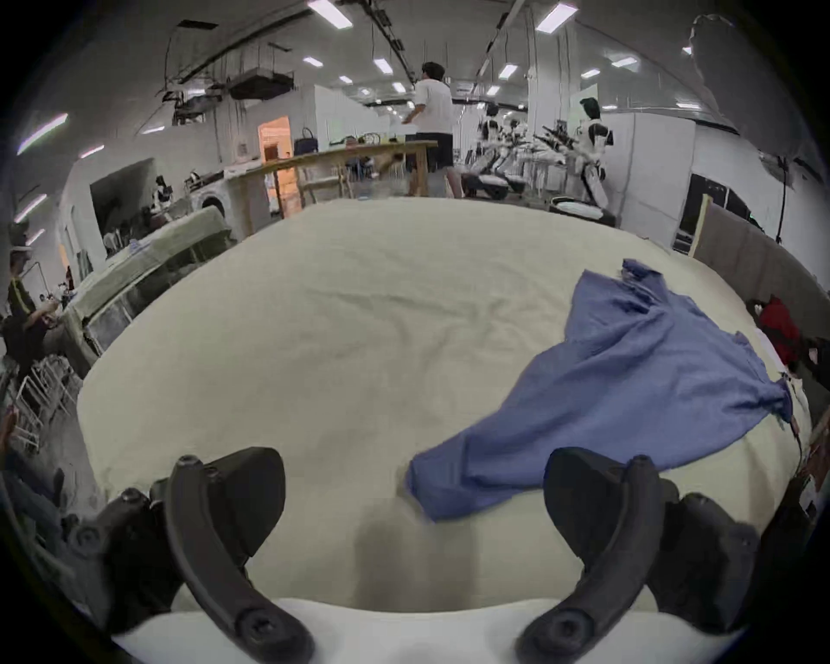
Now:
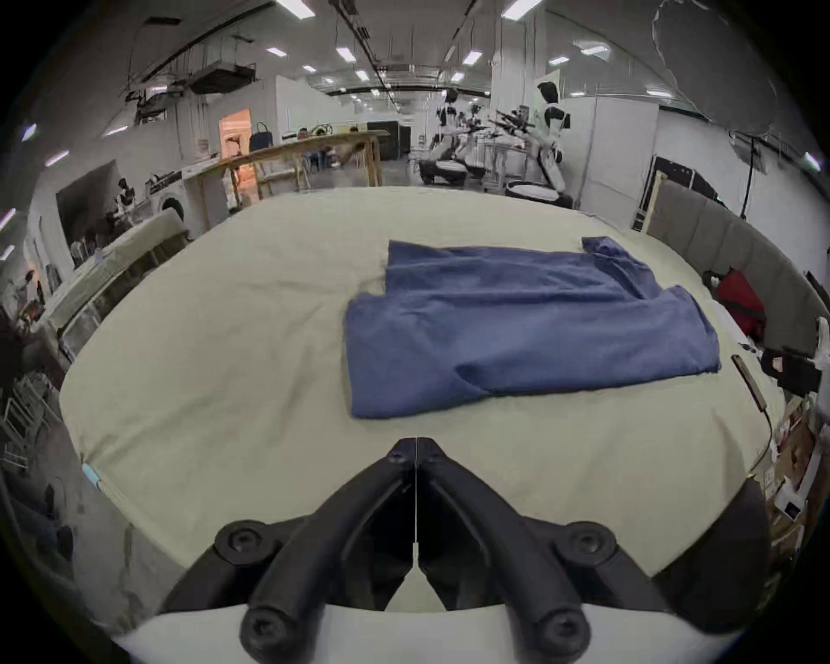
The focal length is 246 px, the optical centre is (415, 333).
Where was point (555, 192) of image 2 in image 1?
[599, 210]
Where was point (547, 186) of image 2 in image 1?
[590, 203]
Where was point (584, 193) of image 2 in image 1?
[625, 211]
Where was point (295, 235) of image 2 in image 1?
[376, 243]
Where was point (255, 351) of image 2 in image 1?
[384, 387]
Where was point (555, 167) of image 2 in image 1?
[599, 184]
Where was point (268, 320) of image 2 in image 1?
[388, 344]
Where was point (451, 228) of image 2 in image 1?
[541, 249]
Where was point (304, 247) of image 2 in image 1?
[395, 257]
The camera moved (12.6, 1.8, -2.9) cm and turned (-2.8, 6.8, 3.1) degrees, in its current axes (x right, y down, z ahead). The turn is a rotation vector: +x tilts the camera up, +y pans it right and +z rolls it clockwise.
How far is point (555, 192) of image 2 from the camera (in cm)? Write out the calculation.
In image 1: (599, 210)
Lens distortion: too large to triangulate
Depth ≈ 198.1 cm
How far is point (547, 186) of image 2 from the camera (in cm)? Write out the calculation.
In image 1: (590, 203)
Lens distortion: too large to triangulate
Depth ≈ 207.7 cm
